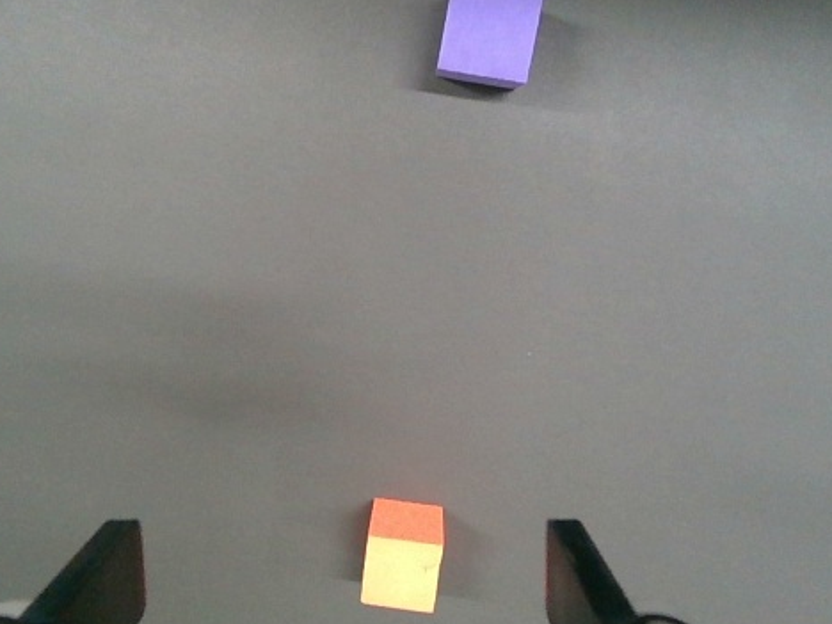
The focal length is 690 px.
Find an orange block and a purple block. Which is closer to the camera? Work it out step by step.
Orange block: at (404, 557), depth ≈ 54.8 cm
Purple block: at (489, 31), depth ≈ 46.0 cm
Depths: 46.0 < 54.8
Answer: purple block
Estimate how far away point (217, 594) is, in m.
0.636
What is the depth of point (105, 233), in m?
0.569
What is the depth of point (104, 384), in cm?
59.8
